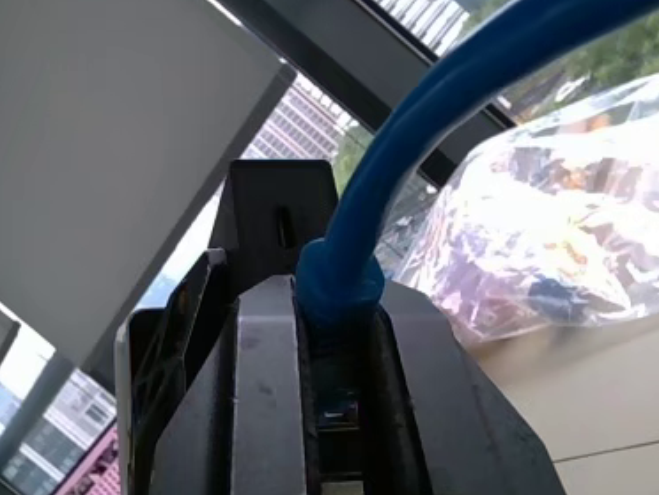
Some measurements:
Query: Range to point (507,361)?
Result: about 57.4 centimetres
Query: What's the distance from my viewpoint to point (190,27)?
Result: about 111.4 centimetres
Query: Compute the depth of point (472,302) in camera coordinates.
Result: about 57.8 centimetres
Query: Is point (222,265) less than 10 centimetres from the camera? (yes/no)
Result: no
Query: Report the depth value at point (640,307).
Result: about 45.8 centimetres
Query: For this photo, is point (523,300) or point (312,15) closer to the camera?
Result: point (523,300)
